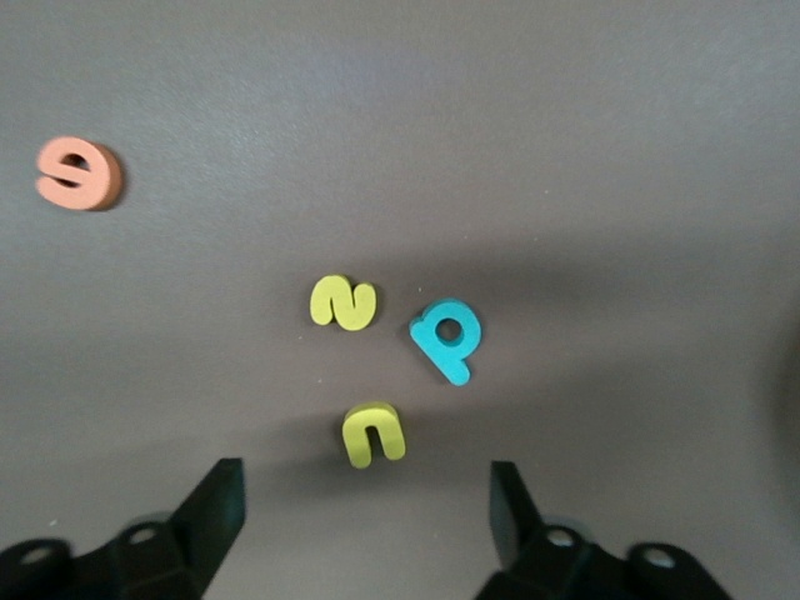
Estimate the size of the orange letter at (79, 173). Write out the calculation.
Real span ≈ 2.5 cm
Edge pixels: (79, 139), (79, 209)
Span in the image = 209 - 139 = 70 px
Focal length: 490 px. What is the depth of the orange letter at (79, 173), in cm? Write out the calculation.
Distance from the camera = focal length · real span / span in the image = 490 · 2.5 / 70 = 17.5 cm
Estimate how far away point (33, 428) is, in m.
0.199
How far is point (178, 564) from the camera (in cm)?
10.1
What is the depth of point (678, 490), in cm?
21.3
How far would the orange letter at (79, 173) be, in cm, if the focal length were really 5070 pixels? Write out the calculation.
Distance from the camera = focal length · real span / span in the image = 5070 · 2.5 / 70 = 181.1 cm
